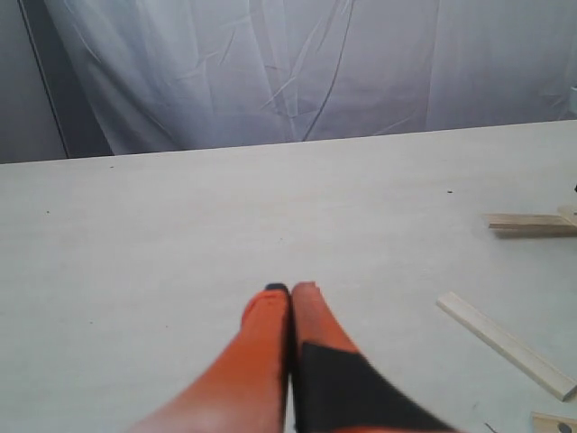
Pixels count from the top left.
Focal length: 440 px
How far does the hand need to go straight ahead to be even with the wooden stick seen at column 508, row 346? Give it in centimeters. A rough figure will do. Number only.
18

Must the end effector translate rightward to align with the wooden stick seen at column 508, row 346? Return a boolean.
true

